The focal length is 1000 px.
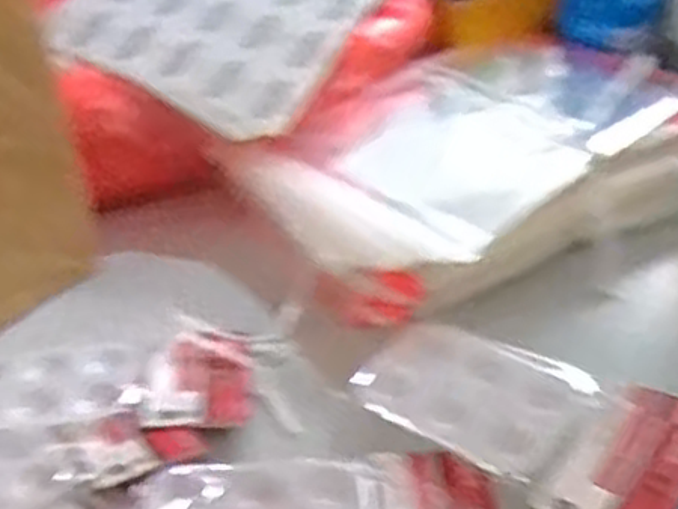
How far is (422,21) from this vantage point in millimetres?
853

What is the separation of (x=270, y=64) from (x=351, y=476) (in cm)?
35.0

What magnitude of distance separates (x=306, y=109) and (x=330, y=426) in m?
0.254

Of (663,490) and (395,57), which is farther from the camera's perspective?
(395,57)

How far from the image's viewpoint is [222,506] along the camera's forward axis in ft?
1.775

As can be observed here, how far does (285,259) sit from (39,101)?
0.668 ft

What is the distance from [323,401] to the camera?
619 mm

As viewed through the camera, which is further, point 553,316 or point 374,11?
point 374,11

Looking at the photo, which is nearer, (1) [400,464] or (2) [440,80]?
(1) [400,464]

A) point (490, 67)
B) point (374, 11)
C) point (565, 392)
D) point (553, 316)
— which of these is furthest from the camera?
point (490, 67)

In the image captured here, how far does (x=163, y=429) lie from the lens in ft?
1.942

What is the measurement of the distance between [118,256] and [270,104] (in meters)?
0.158

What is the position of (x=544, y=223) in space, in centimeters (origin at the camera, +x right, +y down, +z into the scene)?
(14.0, -2.1, 68.6)

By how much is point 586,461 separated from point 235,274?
294mm

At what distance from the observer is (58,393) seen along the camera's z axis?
615 mm

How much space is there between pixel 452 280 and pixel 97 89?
0.305m

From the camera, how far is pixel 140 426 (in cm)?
59.4

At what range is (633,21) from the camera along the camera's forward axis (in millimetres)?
867

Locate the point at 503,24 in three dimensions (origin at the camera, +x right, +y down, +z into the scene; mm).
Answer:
(145, -202, 889)

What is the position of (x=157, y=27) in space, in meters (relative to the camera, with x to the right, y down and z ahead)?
(-0.140, -0.175, 0.771)

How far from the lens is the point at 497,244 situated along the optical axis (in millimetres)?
665

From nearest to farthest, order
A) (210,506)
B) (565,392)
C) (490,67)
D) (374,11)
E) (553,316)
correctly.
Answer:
(210,506) → (565,392) → (553,316) → (374,11) → (490,67)

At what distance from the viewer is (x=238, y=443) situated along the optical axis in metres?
0.588
